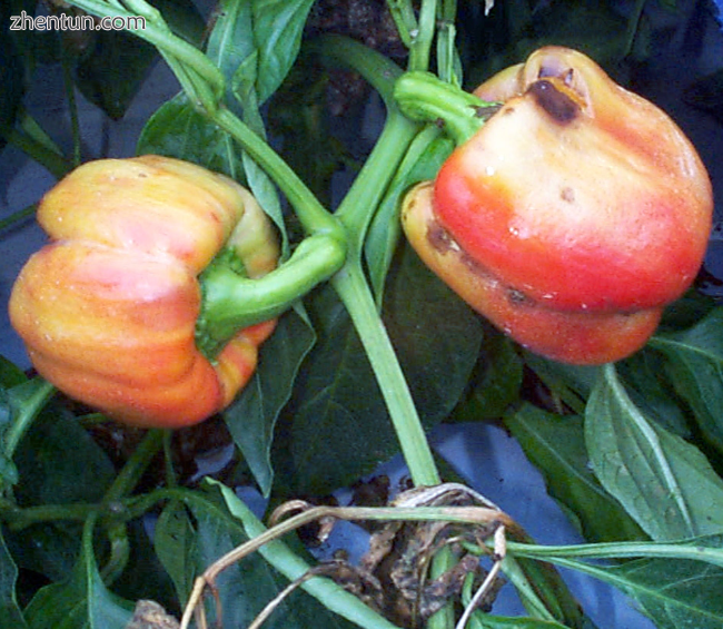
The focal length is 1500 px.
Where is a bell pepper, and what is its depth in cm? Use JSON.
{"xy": [566, 212], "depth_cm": 39.5}
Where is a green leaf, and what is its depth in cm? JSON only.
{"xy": [353, 387], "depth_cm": 50.4}
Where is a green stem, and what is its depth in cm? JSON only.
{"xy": [387, 373], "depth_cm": 43.1}
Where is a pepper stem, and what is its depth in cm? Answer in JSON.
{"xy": [261, 292], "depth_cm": 43.3}
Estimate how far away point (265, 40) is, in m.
0.462
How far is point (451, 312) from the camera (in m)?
0.499
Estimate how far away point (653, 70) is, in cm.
58.6
